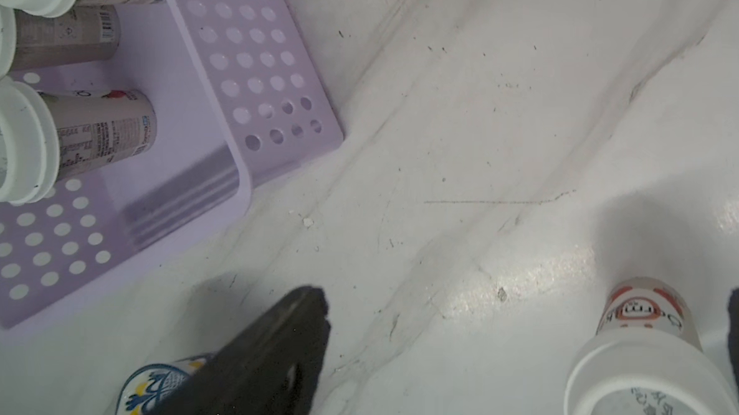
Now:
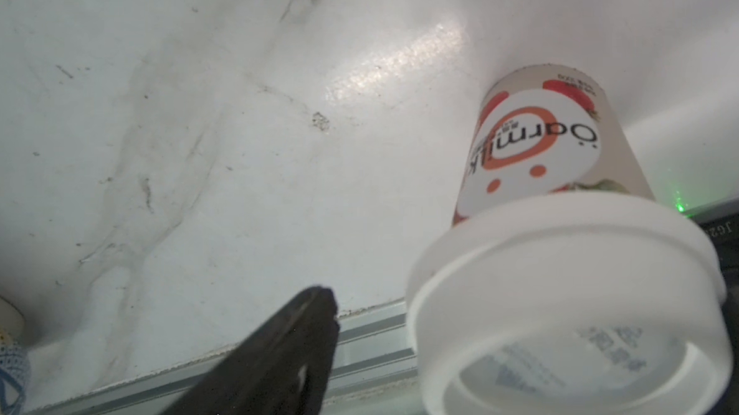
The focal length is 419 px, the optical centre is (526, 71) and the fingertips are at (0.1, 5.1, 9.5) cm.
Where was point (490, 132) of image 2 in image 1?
[621, 303]
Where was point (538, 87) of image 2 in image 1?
[649, 289]
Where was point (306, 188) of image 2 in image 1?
[481, 340]
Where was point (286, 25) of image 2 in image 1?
[500, 234]
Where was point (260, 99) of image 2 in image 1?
[474, 274]
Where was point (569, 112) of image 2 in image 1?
[667, 307]
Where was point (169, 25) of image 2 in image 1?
[447, 226]
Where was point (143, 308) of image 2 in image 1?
out of view
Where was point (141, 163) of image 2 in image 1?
[400, 303]
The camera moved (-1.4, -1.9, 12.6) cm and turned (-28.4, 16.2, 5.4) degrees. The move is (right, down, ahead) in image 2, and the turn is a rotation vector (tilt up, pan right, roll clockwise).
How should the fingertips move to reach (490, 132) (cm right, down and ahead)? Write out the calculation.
Match in image 1: (621, 303)
Lens distortion: small, but non-square pixels can throw off triangulation
Depth by eye ≈ 11.4 cm
Right of the camera = (x − centre x) × depth / focal length = (490 − 526) × 11.4 / 419 = -1.0 cm
Down from the camera = (y − centre y) × depth / focal length = (132 − 71) × 11.4 / 419 = 1.7 cm
Offset = (right, down, depth) − fingertips = (-1.0, 1.7, 11.4) − (0.1, 5.1, 9.5) = (-1.1, -3.4, 1.9) cm
Between the fingers? no
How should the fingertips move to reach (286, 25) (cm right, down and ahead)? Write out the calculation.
Match in image 1: (500, 234)
Lens distortion: small
With the camera's turn undone = (500, 234) rotated by (28.4, -16.2, -5.4) degrees = (385, 28)
Shift in x = 385 − 286 = 99 px
Pixels from centre = 385 − 526 = -141 px
Depth = (focal length × move right − pixels from centre × move ahead) / shift = (419 × (-1.4) − (-141) × 12.6) / 99 = (-586.6 − (-1776.6)) / 99 = 1190 / 99 = 12.0 cm
Right of the camera = (x − centre x) × depth / focal length = (286 − 526) × 12.0 / 419 = -6.9 cm
Down from the camera = (y − centre y) × depth / focal length = (25 − 71) × 12.0 / 419 = -1.3 cm
Offset = (right, down, depth) − fingertips = (-6.9, -1.3, 12.0) − (0.1, 5.1, 9.5) = (-7.0, -6.4, 2.5) cm
Between the fingers? no
